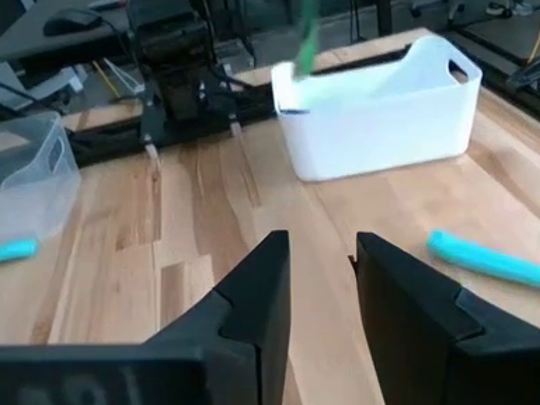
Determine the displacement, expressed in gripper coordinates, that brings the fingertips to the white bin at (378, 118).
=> right: 74 mm, down: 48 mm, forward: 312 mm
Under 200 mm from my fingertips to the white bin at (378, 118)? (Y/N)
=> N
